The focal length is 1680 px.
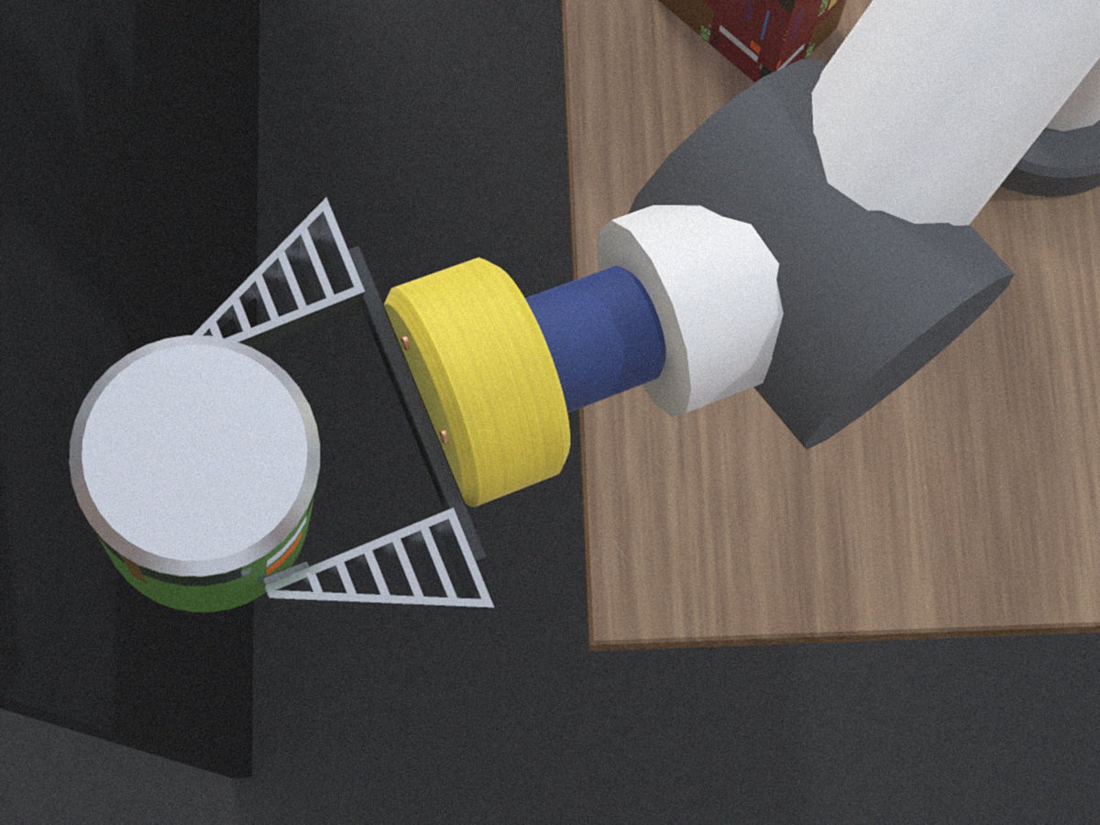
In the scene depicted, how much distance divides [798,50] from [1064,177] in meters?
0.162

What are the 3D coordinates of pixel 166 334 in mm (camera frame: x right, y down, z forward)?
(-314, -64, 1374)

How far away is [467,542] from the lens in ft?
1.835

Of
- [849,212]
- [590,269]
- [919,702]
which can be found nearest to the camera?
[849,212]

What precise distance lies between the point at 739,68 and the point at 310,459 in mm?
537

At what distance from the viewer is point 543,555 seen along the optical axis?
1.762 m

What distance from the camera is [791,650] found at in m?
1.735

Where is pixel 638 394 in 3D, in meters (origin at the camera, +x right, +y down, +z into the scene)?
(0.048, -0.010, 0.917)

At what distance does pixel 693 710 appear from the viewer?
171.9 cm

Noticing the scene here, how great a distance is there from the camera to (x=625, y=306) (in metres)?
0.570

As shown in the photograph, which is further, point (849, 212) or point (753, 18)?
point (753, 18)

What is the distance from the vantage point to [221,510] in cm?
49.8

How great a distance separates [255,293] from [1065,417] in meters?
0.511

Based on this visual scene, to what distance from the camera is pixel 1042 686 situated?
5.662ft

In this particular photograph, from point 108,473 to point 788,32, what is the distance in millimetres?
525

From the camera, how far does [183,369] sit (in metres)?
0.506

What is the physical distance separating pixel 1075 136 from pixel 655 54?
9.42 inches

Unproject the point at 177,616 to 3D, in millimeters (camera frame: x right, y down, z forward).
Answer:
(-306, 168, 1377)

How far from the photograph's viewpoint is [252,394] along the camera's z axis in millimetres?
508

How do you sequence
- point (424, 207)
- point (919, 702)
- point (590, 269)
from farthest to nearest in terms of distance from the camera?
point (424, 207), point (919, 702), point (590, 269)

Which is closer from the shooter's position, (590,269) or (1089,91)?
(1089,91)

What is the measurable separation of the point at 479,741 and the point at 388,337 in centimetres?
119.7

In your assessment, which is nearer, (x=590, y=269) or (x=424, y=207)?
(x=590, y=269)
